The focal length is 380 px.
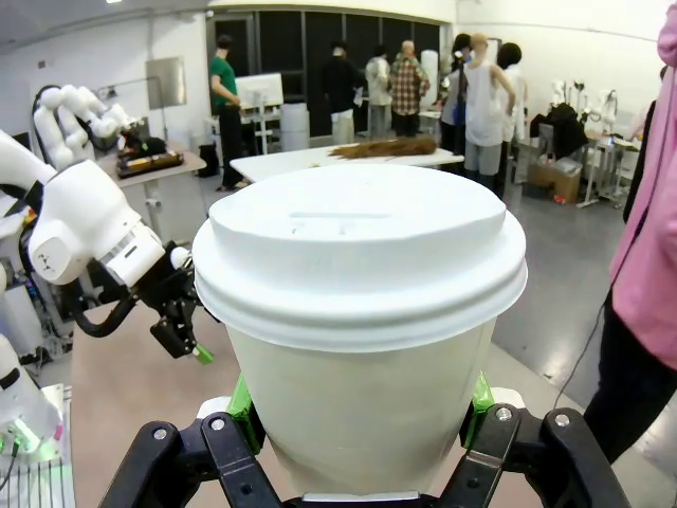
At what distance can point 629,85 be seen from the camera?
3863 mm

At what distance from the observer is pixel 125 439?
498mm

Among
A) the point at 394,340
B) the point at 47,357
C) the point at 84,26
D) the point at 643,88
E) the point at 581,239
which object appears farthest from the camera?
the point at 84,26

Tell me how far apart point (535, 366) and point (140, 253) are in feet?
6.498

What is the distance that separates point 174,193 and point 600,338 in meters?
4.456

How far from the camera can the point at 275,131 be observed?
5.099 m

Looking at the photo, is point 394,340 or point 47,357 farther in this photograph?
point 47,357

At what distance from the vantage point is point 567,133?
361.6cm

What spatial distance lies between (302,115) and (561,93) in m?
3.467

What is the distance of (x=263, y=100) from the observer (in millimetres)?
4723

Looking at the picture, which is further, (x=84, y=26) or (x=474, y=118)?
(x=84, y=26)

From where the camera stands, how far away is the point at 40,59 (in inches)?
156.71

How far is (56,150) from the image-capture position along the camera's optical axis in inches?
61.20

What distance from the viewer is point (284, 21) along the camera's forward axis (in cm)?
581.3

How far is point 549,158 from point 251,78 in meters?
3.837

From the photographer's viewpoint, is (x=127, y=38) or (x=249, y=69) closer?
(x=127, y=38)

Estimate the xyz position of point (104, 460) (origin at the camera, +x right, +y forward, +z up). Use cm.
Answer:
(-35.8, 45.7, -30.5)

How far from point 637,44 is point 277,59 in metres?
5.834

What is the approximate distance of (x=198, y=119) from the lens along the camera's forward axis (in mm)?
5849

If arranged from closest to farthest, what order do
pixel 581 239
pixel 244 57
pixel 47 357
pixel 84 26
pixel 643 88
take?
1. pixel 47 357
2. pixel 581 239
3. pixel 643 88
4. pixel 84 26
5. pixel 244 57

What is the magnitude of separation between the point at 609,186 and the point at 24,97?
8476 mm

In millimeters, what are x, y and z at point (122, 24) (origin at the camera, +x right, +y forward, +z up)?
(-3336, 4486, 3658)

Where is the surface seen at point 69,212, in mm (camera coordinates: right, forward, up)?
(-342, 406, 63)
